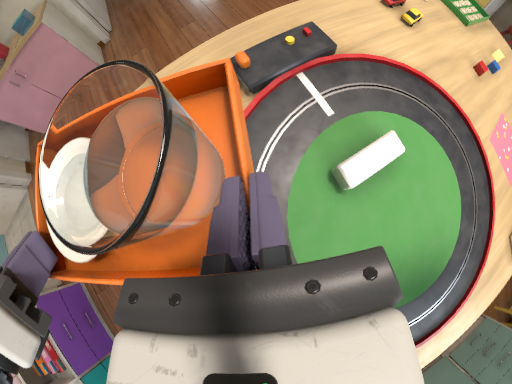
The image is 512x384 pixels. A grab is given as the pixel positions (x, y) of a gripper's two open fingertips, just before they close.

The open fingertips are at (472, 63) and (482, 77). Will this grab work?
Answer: Yes

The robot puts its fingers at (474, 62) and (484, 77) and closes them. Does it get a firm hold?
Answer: Yes

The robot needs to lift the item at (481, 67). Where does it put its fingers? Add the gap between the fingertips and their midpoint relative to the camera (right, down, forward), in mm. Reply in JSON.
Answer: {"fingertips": [[468, 58], [488, 79]], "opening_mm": 85, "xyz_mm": [615, -339, 314]}

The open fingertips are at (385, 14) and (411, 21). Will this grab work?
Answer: No

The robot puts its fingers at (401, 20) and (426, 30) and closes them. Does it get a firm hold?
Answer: No

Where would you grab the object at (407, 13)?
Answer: [[398, 10], [421, 27]]

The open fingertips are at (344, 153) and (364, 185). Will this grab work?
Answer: Yes

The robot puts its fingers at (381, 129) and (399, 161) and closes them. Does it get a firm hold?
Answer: No

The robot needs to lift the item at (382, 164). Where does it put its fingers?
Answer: [[357, 144], [377, 177]]

